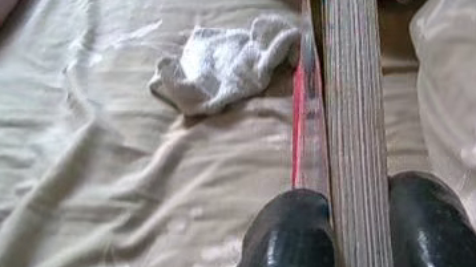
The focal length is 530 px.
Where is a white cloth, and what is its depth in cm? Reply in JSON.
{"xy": [222, 65], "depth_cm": 59.1}
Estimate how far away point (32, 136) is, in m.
0.549
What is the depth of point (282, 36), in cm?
60.0
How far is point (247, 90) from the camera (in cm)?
57.4
